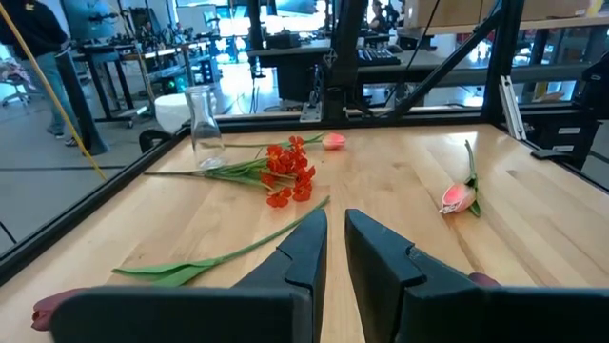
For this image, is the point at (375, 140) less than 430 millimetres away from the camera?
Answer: no
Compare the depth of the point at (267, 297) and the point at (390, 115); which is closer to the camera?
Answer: the point at (267, 297)
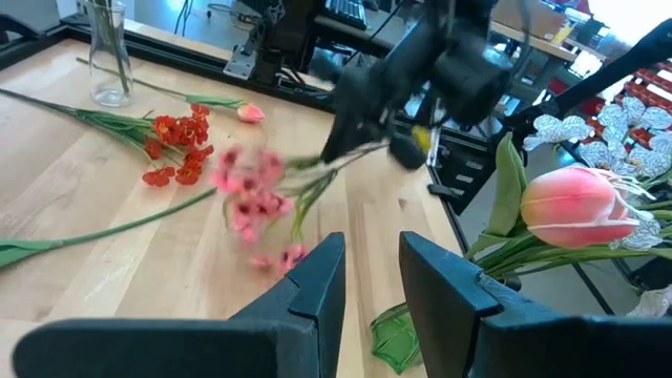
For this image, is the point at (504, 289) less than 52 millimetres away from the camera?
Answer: no
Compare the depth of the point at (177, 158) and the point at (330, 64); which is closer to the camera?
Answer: the point at (330, 64)
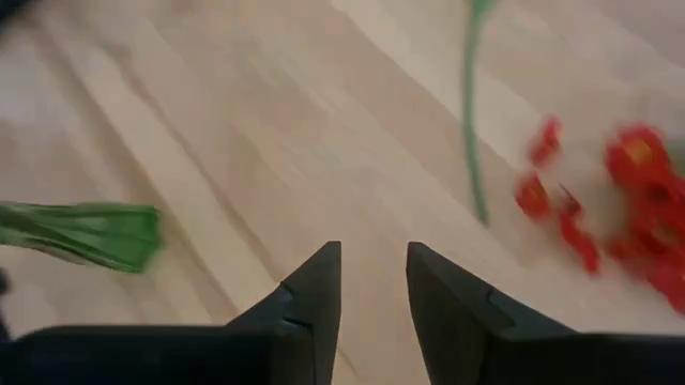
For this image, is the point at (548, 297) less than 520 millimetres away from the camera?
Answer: yes
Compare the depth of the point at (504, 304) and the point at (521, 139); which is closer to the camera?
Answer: the point at (504, 304)
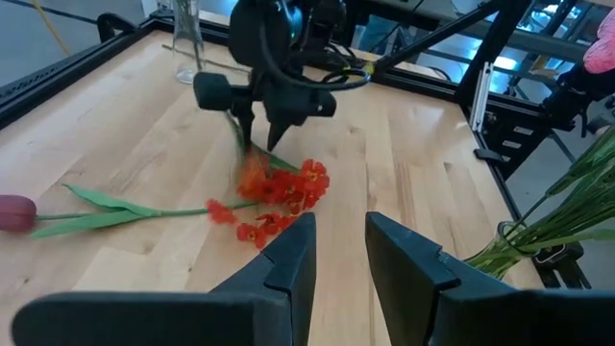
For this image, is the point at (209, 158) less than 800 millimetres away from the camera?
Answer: yes
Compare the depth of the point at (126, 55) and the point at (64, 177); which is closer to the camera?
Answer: the point at (64, 177)
